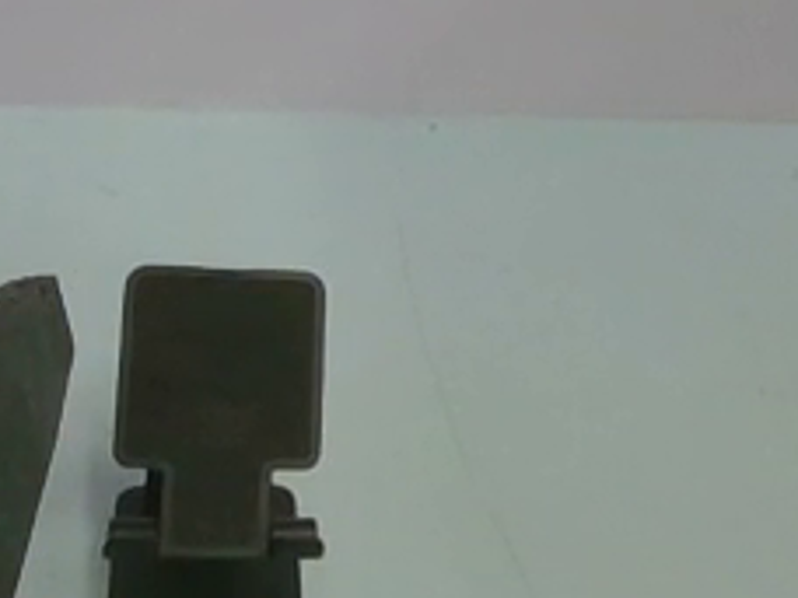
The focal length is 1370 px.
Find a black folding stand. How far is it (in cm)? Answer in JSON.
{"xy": [208, 543], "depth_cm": 44.3}
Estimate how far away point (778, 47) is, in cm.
82.5
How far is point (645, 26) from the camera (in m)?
0.797
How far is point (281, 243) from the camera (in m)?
0.685
